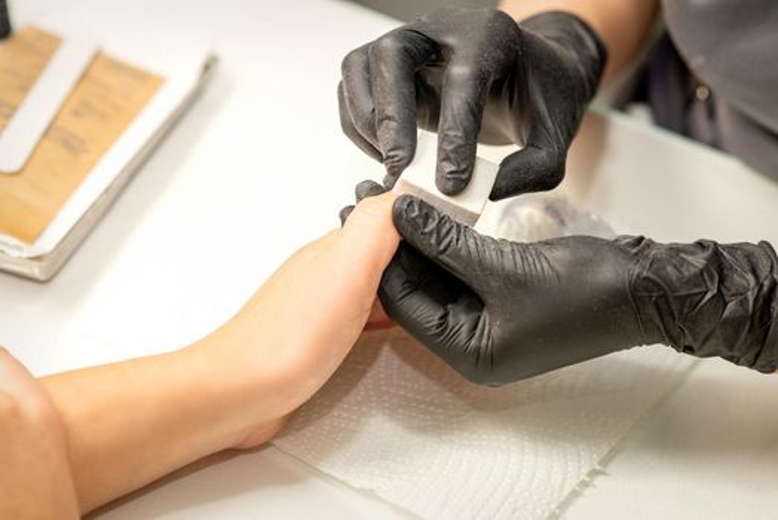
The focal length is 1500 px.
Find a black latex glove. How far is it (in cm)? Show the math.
Location: (472, 94)
Edge pixels: (342, 103), (597, 82)
Span in the image = sqrt((597 - 342)^2 + (103 - 82)^2) = 256 px
Real span ≈ 15.5 cm
Depth = focal length * real span / span in the image = 1500 * 15.5 / 256 = 90.8 cm
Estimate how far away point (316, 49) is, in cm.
113.2
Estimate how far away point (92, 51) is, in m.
1.086
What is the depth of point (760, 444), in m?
0.904
